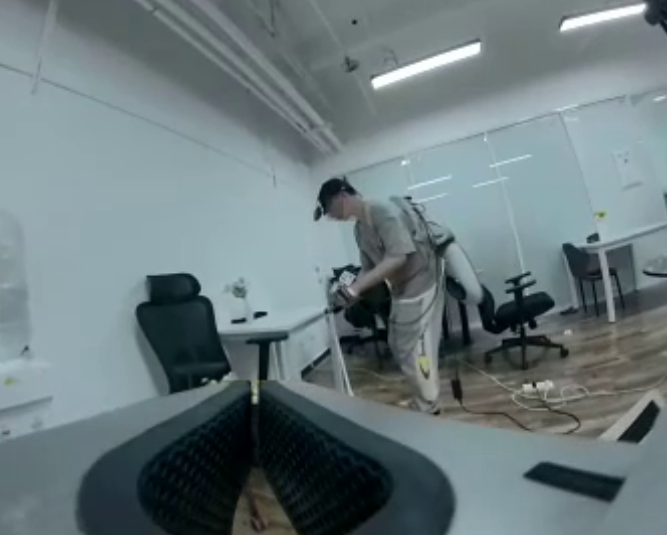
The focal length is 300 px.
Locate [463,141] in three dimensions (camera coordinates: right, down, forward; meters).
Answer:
(1.783, -1.608, 3.891)

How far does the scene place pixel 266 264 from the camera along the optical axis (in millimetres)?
2676

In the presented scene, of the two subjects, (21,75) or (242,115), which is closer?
(21,75)

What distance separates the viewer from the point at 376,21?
3044mm

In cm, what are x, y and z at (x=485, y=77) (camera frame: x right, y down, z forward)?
(222.3, -249.8, 372.6)

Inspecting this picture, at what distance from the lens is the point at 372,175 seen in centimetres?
425.4

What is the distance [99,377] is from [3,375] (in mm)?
567

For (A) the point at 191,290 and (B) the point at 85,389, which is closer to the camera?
(B) the point at 85,389

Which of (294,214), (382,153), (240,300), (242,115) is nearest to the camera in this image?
(240,300)

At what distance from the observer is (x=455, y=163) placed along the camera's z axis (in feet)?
12.930

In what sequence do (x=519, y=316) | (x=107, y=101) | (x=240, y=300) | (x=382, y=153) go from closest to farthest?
(x=107, y=101) → (x=240, y=300) → (x=519, y=316) → (x=382, y=153)

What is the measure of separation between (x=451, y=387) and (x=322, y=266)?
226.7 cm

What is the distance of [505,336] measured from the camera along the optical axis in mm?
3137

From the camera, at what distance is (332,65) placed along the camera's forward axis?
3.396 metres

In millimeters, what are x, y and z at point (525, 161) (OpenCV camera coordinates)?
(2503, -1256, 3651)

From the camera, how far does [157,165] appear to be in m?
1.569

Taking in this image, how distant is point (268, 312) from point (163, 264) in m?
1.094

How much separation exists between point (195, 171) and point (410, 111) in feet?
10.935

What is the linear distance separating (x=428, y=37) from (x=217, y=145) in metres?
3.019

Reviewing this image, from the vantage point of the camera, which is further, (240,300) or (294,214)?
(294,214)

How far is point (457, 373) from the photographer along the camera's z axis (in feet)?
8.271

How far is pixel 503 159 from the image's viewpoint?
12.273 feet

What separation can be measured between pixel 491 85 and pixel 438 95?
74.1 centimetres
